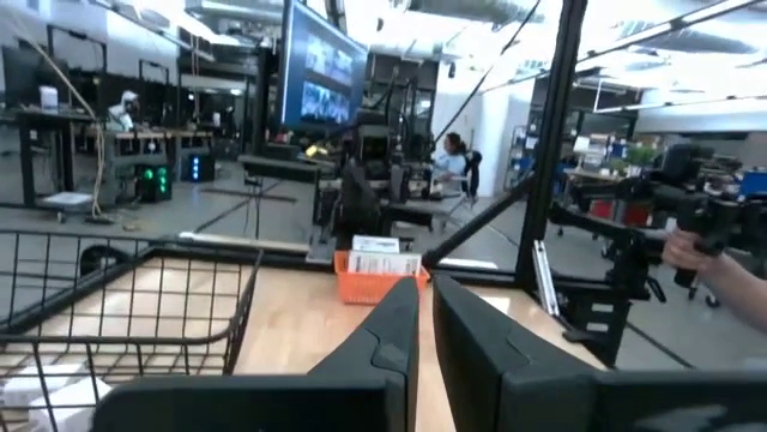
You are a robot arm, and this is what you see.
<question>Quick one: lateral offset from the jaws to the white box @ <76, 395> in centimetres? No need to be exact. Don't use digits.</question>
<answer>left: twenty-six centimetres</answer>
<question>To line the tool tip up with the white box @ <76, 395>, do you move up or down in the image?</question>
<answer>down</answer>
<question>Along the gripper's forward direction, how far do the fingertips have left to the white box @ <76, 395> in centimetres? No need to be exact. Don't use digits.</question>
<answer>fourteen centimetres</answer>
